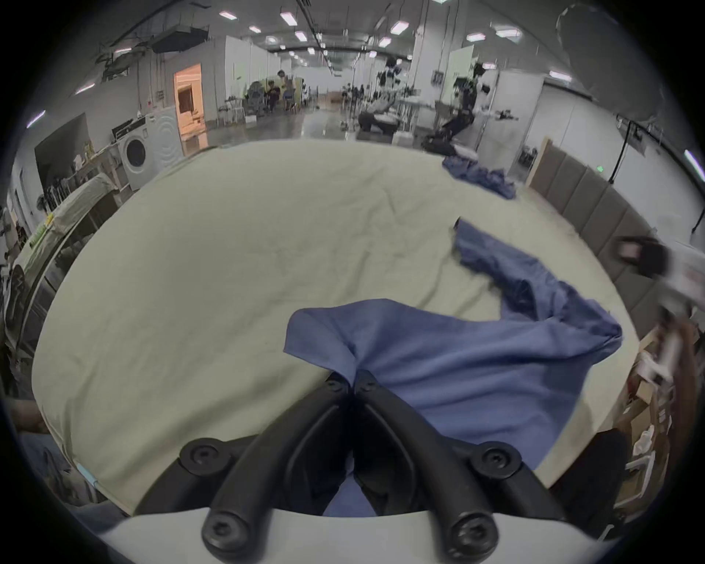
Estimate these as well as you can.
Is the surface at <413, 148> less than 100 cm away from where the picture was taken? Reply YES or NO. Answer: NO.
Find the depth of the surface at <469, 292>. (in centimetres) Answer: About 27.4 cm.
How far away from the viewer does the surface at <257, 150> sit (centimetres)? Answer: About 63.5 cm.
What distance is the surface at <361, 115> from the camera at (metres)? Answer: About 3.018 m.
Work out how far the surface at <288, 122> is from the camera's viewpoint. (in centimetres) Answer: About 370.4 cm.
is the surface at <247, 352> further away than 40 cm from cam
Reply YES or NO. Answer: NO.
